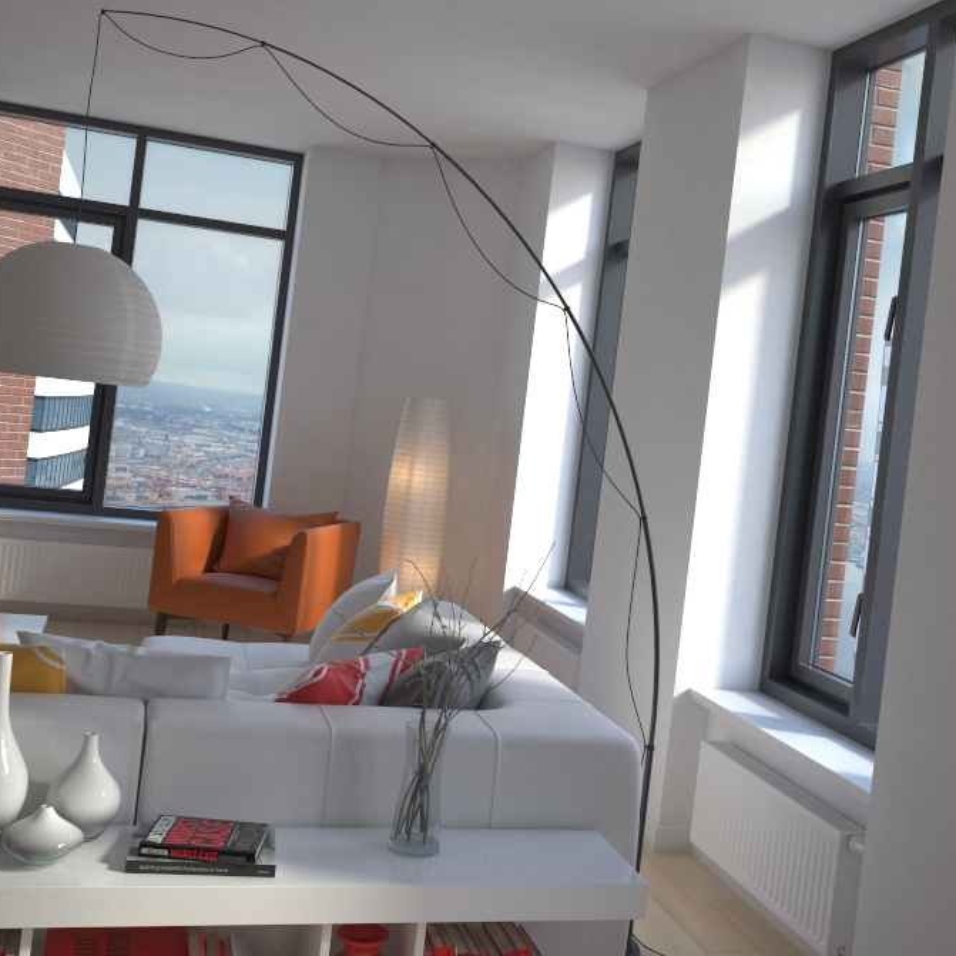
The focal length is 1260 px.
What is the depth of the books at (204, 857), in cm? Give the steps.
Endpoints: (130, 843), (275, 849)
Real span ~ 31.2 cm
Apparent span = sqrt((275 - 130)**2 + (849 - 843)**2) = 145 px
Distance = focal length * real span / apparent span = 1260 * 31.2 / 145 = 271.1 cm
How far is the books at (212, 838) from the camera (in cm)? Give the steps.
Endpoints: (142, 836), (264, 846)
Real span ~ 26.0 cm
Apparent span = sqrt((264 - 142)**2 + (846 - 836)**2) = 122 px
Distance = focal length * real span / apparent span = 1260 * 26.0 / 122 = 268.5 cm
